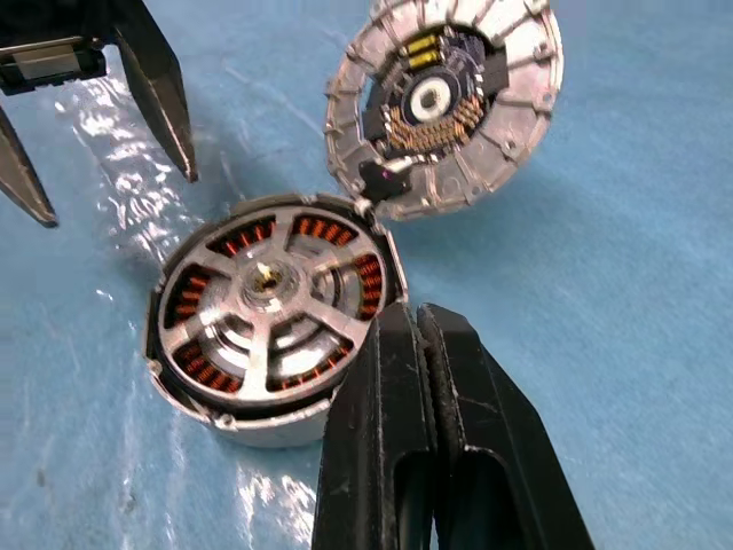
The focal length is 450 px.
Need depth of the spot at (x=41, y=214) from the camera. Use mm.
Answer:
147
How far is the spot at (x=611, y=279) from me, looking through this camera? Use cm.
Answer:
17.6
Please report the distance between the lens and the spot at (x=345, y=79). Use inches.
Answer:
7.4
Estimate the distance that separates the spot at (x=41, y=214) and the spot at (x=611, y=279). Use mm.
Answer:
205
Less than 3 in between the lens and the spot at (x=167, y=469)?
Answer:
no
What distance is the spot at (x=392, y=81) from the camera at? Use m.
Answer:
0.179
